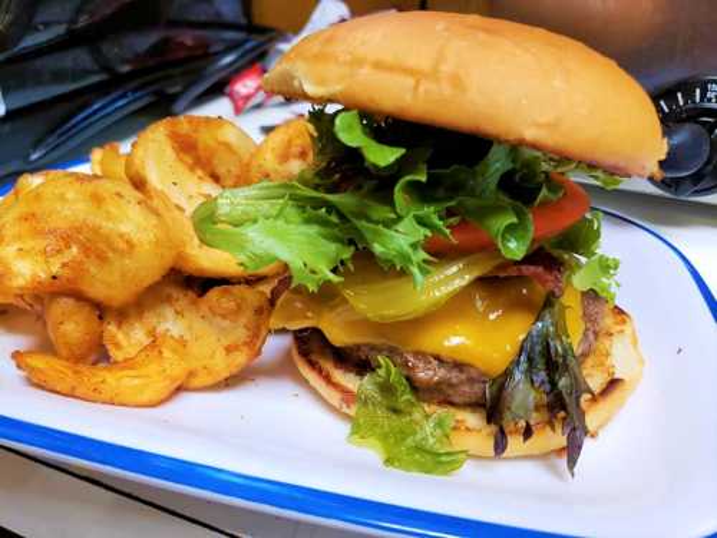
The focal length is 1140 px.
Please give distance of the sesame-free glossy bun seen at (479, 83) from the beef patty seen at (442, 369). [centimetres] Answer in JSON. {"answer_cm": 8.3}
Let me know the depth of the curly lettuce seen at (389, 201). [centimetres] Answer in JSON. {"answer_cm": 32.5}
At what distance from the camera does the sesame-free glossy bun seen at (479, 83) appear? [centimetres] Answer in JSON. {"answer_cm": 30.4}
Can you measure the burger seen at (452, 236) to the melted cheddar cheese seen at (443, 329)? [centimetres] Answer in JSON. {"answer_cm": 2.7}
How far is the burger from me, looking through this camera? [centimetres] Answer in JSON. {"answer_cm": 32.6}
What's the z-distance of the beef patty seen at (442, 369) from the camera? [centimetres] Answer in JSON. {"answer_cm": 32.9}
